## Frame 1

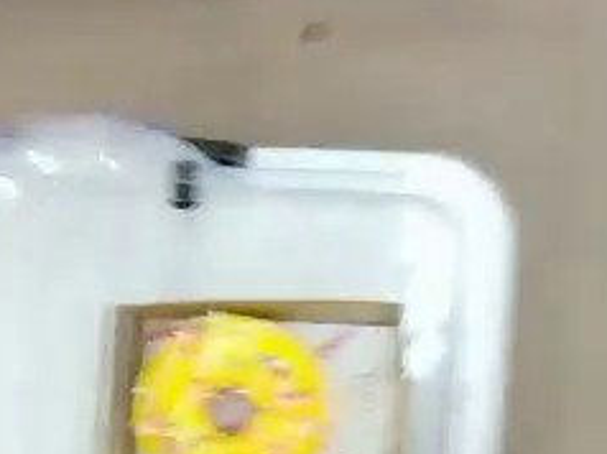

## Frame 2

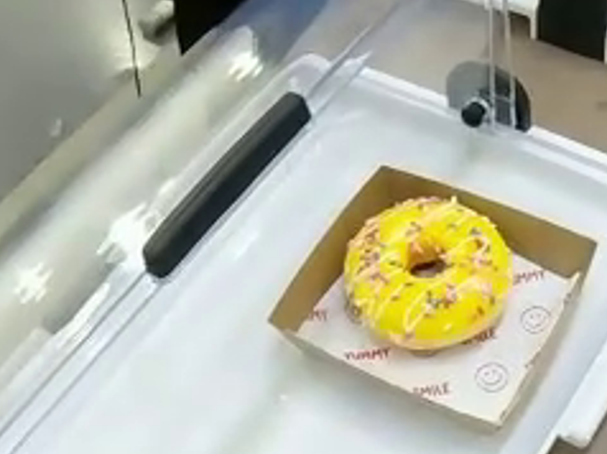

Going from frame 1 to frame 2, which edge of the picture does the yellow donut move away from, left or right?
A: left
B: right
A
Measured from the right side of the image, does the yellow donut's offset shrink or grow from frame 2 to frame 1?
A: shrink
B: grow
B
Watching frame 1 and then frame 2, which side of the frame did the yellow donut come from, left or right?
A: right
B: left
B
